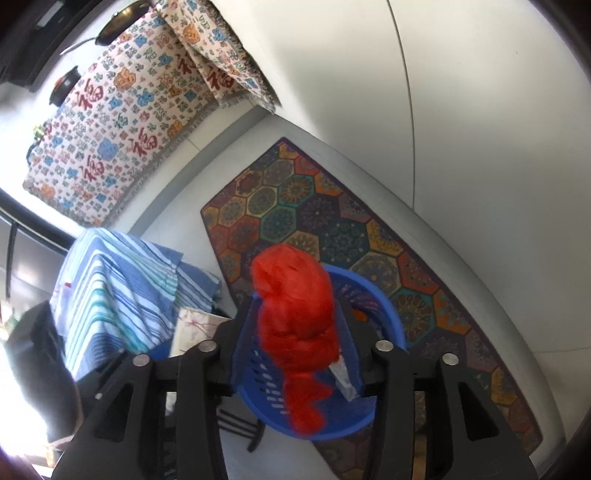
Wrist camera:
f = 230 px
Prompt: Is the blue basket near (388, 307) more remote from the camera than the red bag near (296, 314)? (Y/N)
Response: Y

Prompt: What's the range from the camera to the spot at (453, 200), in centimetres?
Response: about 27.4 cm

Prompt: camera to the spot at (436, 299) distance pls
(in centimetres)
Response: about 42.8 cm

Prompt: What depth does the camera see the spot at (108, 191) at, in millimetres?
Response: about 765 mm

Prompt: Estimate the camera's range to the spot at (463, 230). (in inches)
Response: about 11.6 in

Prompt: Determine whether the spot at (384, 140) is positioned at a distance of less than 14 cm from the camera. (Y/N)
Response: N

